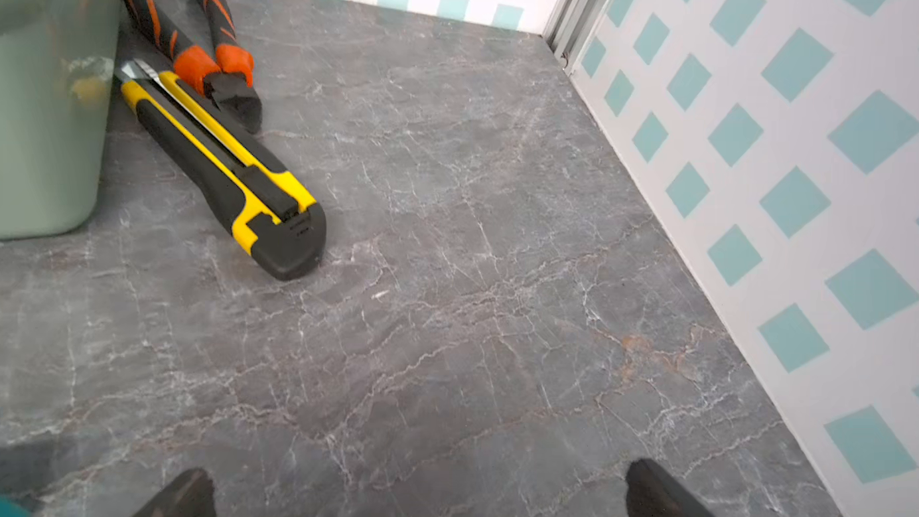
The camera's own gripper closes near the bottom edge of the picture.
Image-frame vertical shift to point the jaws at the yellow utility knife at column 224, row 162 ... Up.
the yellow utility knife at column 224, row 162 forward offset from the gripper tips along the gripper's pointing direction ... 141 mm.
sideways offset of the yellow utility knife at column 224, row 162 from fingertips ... 92 mm left.
